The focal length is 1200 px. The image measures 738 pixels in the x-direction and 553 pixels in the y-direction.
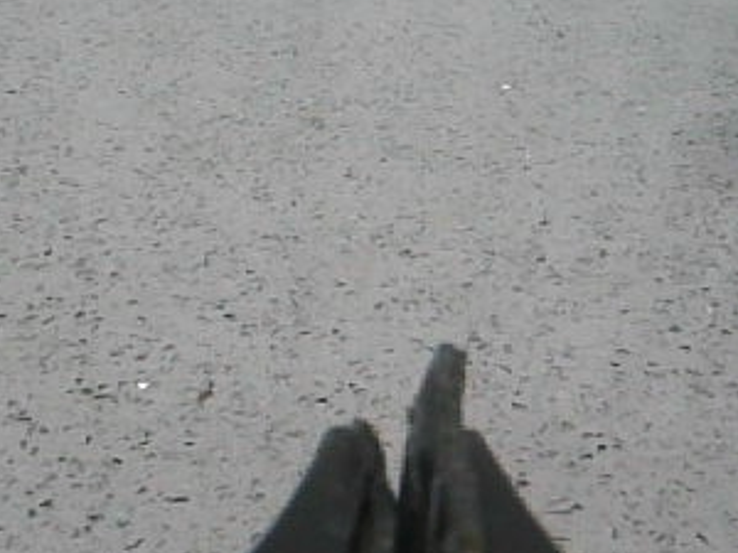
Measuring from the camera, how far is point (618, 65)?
0.42 m

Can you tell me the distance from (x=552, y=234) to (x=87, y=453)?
13.6 centimetres

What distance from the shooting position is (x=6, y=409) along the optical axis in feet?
0.79

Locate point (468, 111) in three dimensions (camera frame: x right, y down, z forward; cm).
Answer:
(3.2, -5.2, 38.1)

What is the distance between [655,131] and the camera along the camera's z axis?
0.37 metres

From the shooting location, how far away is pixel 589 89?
1.316 feet

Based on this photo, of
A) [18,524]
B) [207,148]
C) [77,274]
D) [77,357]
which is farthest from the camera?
[207,148]

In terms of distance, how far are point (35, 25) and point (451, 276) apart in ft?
0.72

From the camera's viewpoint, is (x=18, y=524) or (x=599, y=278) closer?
(x=18, y=524)

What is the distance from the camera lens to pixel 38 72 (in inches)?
15.54

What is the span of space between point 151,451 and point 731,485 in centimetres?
10.9

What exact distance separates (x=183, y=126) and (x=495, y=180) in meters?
0.10

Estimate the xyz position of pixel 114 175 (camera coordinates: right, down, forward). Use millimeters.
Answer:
(-69, -28, 332)

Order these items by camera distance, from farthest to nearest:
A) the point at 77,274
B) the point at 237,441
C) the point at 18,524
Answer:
the point at 77,274
the point at 237,441
the point at 18,524

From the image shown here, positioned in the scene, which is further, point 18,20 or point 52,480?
point 18,20

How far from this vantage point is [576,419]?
242 mm

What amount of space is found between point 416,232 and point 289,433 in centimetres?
8.8

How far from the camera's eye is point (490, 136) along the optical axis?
364 millimetres

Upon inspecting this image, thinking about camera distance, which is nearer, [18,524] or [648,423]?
[18,524]

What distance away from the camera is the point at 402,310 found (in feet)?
0.90

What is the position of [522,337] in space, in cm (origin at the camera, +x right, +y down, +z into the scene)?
(3.4, 1.4, 26.7)

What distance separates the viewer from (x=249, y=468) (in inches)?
8.92

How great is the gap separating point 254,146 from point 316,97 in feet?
0.14
